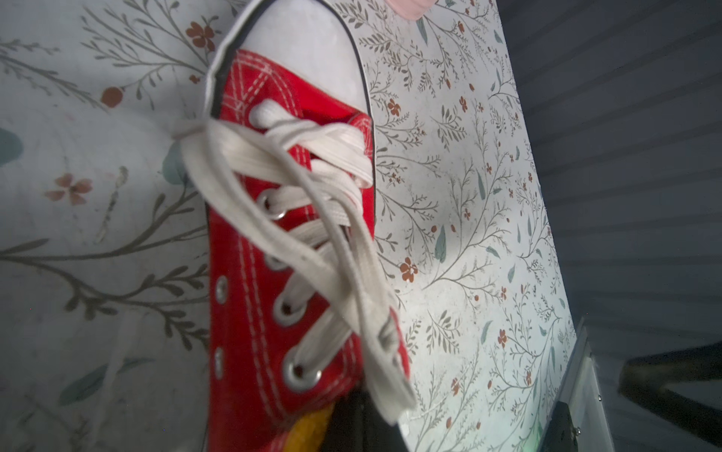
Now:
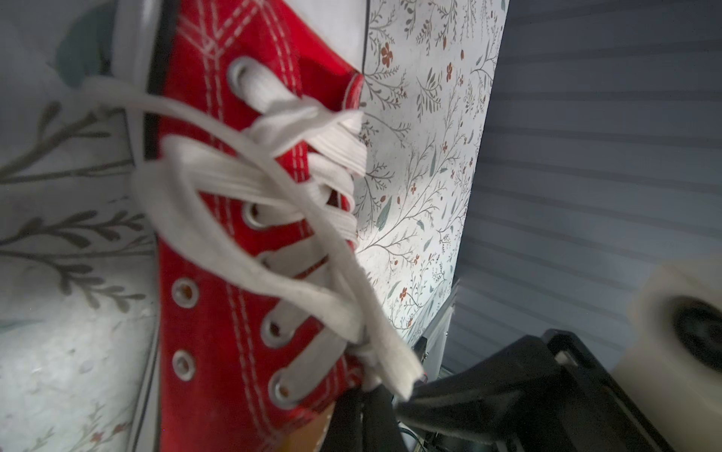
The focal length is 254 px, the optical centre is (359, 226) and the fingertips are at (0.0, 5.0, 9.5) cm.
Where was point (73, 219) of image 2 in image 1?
[173, 273]
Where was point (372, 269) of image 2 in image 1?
[448, 306]
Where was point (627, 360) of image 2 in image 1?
out of view
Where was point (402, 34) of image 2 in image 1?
[403, 88]
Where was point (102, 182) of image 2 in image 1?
[190, 243]
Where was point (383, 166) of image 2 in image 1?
[423, 197]
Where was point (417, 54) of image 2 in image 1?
[424, 99]
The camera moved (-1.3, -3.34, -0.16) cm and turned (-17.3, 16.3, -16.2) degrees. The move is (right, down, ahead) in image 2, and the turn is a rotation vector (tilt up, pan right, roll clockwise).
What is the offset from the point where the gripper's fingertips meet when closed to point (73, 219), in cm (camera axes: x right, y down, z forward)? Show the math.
Match in image 1: (173, 273)
Lens distortion: small
Without the rotation = (173, 273) rotated by (17.3, -16.3, 16.2) degrees = (25, 113)
Shift in y = 113 − 219 = -106 px
Pixels from centre = 113 − 226 = -113 px
Depth = (focal length × move down − pixels from centre × move ahead) ÷ shift = (254 × (-3.34) − (-113) × (-0.16)) ÷ (-106) = (-848.36 − 18.08) ÷ (-106) = -866.44 ÷ (-106) = 8.2 cm
Right of the camera = (x − centre x) × depth ÷ focal length = (73 − 359) × 8.2 ÷ 254 = -9.2 cm
Down from the camera = (y − centre y) × depth ÷ focal length = (219 − 226) × 8.2 ÷ 254 = -0.2 cm
From the fingertips = (right, down, depth) − fingertips = (-9.2, -0.2, 8.2) − (0.0, 5.0, 9.5) = (-9.2, -5.2, -1.3) cm
Between the fingers? no
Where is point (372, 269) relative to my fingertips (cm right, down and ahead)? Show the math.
Match in image 1: (448, 306)
Lens distortion: small
Without the rotation = (448, 306) rotated by (17.3, -16.3, 16.2) degrees = (357, 235)
Shift in y = 235 − 269 = -34 px
Pixels from centre = 235 − 226 = 9 px
Depth = (focal length × move down − pixels from centre × move ahead) ÷ shift = (254 × (-3.34) − 9 × (-0.16)) ÷ (-34) = (-848.36 − (-1.44)) ÷ (-34) = -846.92 ÷ (-34) = 24.9 cm
Right of the camera ≈ 1.3 cm
Down from the camera ≈ 4.0 cm
From the fingertips = (right, down, depth) − fingertips = (1.3, 4.0, 24.9) − (0.0, 5.0, 9.5) = (1.3, -1.0, 15.4) cm
Between the fingers? no
